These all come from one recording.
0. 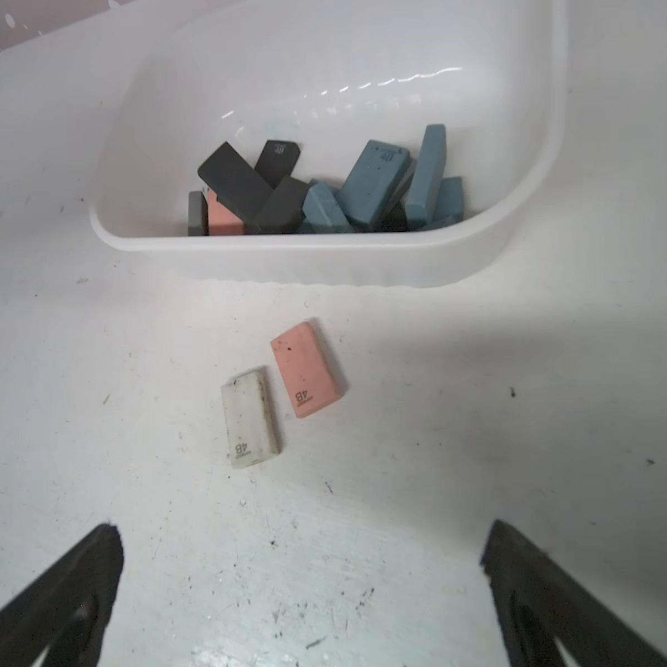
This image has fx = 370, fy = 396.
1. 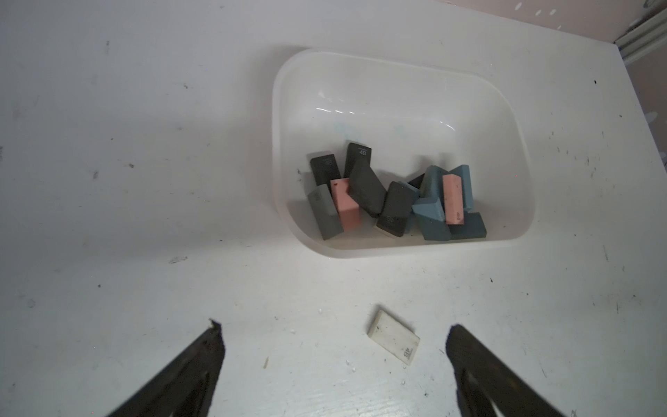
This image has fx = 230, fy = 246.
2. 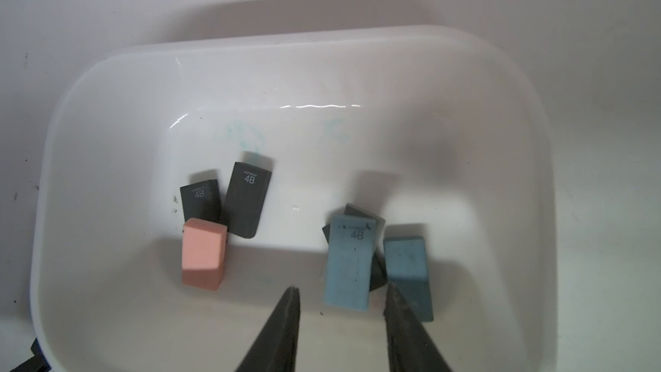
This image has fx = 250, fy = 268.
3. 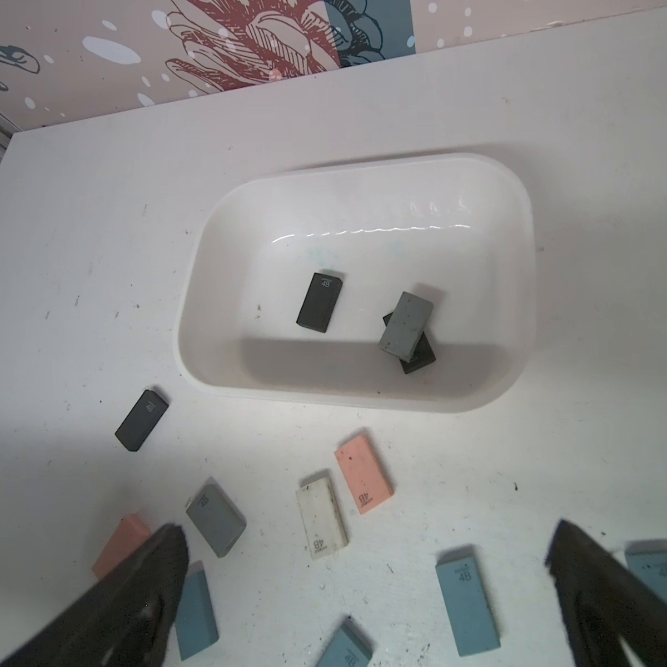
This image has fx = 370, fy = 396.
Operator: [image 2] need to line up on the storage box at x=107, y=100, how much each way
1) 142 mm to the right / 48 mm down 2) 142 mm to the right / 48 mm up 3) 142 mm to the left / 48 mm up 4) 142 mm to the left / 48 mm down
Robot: 3
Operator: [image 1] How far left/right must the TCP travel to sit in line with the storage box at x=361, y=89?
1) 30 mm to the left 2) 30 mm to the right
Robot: 2
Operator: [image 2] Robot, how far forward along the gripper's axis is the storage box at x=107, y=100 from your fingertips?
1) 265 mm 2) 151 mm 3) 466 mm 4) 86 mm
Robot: 4
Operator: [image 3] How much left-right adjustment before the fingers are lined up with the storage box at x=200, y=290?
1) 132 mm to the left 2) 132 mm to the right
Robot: 1
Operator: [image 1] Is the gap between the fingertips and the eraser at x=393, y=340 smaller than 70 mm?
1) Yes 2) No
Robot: 2
